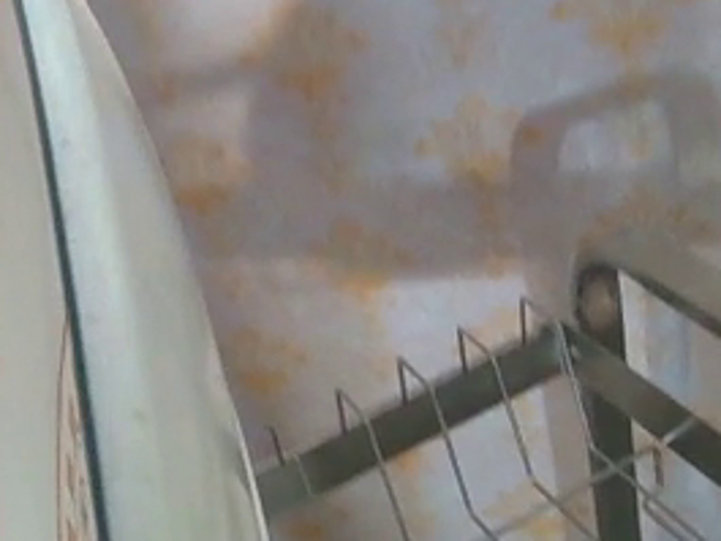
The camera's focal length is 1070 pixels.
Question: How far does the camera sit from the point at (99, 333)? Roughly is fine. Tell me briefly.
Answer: 62 millimetres, roughly.

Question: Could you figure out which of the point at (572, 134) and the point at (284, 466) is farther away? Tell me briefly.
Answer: It would be the point at (572, 134).

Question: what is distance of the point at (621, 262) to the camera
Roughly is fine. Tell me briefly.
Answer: Roughly 414 millimetres from the viewpoint.

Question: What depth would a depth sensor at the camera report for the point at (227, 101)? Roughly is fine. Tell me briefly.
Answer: I'd estimate 506 millimetres.

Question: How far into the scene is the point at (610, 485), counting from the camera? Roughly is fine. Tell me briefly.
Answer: The depth is 528 millimetres.

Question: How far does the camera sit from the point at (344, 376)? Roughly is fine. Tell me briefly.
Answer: I'd say 598 millimetres.

